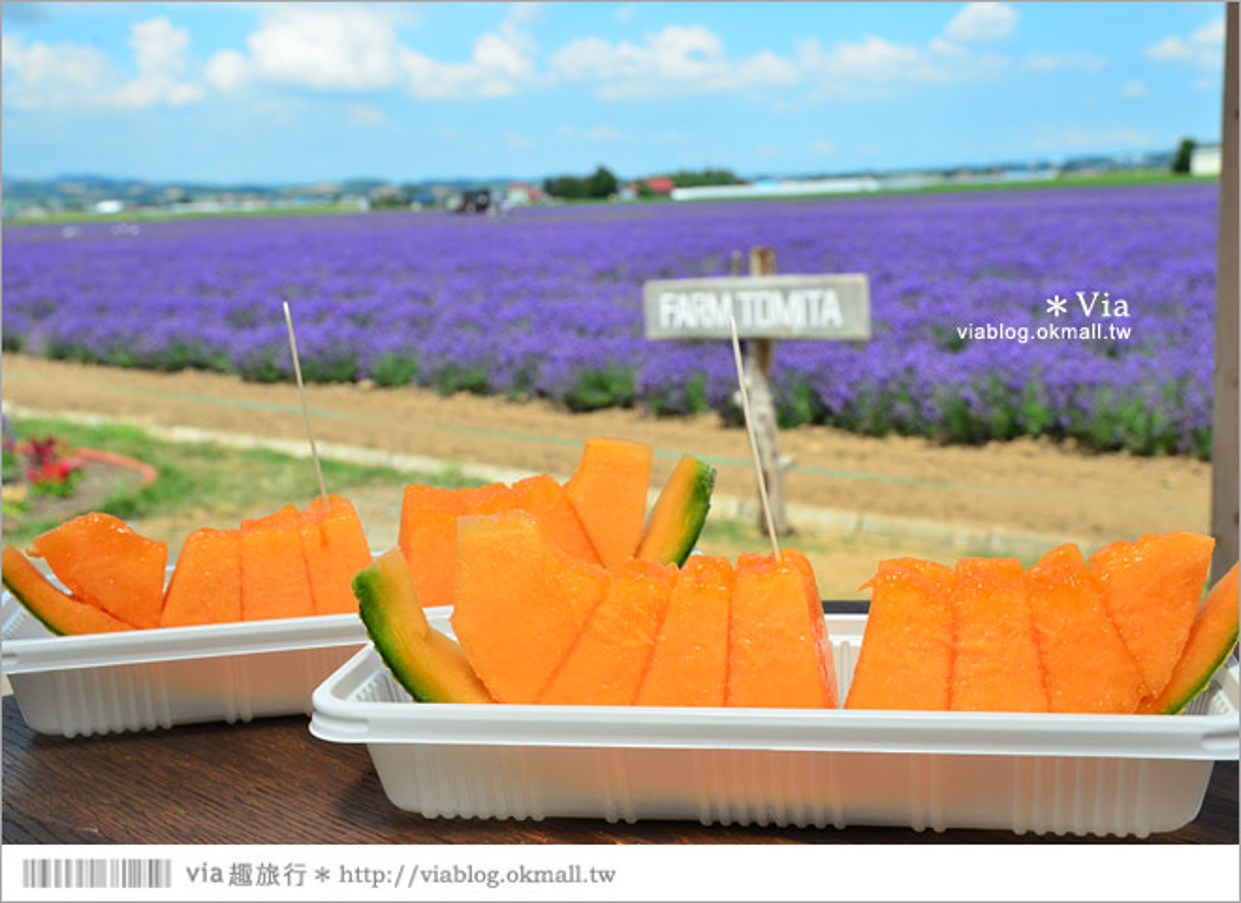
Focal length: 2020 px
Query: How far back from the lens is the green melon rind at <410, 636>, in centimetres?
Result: 42.8
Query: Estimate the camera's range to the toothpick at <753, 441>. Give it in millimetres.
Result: 435
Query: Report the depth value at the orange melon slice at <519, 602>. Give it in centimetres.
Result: 42.4
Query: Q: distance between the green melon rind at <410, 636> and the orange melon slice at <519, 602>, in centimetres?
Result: 2.5
